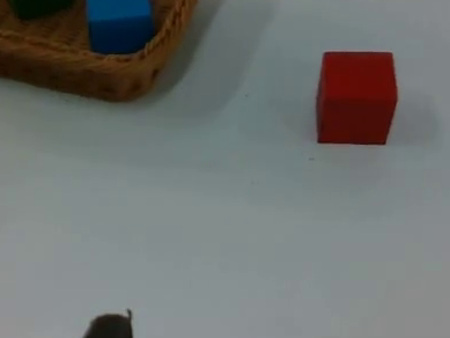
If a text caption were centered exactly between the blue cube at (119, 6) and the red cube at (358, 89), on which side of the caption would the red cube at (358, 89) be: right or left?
Right.
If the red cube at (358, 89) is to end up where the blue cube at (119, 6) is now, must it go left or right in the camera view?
Left.
